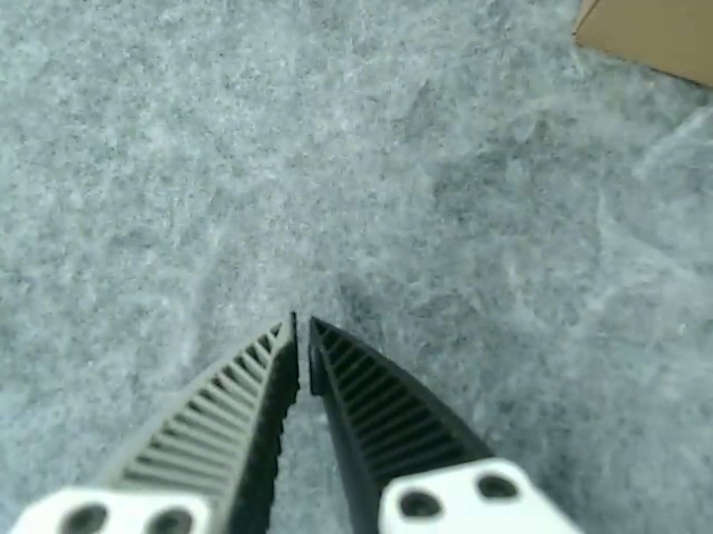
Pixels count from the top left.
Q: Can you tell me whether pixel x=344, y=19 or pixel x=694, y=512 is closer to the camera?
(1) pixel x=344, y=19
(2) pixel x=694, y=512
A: 2
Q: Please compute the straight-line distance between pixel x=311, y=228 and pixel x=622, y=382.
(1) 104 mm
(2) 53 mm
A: 1
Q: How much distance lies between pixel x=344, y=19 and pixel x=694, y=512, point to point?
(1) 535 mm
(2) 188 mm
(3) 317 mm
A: 2
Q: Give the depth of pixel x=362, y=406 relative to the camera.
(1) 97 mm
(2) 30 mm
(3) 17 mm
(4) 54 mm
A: 1
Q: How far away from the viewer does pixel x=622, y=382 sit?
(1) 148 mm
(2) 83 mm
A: 1
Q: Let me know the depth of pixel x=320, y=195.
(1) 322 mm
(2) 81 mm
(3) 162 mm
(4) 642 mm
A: 3
